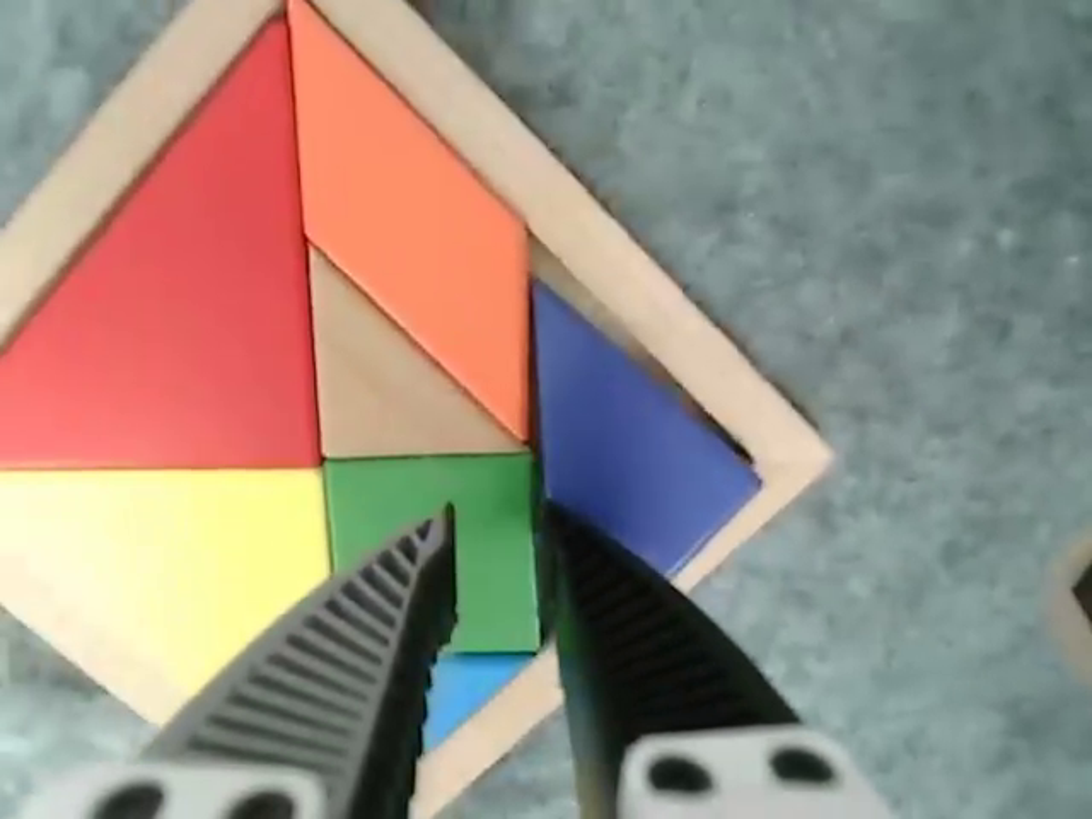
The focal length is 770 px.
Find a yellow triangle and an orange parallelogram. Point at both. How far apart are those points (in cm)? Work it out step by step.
Yellow triangle: pixel (162, 553), depth ~ 12.6 cm
Orange parallelogram: pixel (412, 224), depth ~ 10.9 cm
Difference across the image ~ 6.5 cm
Depth difference = 12.6 - 10.9 = 1.7 cm
Straight-line distance = sqrt(difference across the image**2 + depth difference**2) = sqrt(6.5**2 + 1.7**2) = 6.7 cm
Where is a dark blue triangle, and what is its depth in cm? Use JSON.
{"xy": [632, 435], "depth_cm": 11.9}
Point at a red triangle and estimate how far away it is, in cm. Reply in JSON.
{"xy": [173, 307], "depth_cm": 11.3}
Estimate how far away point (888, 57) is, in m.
0.101
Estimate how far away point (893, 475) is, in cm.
12.2
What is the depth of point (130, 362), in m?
0.116
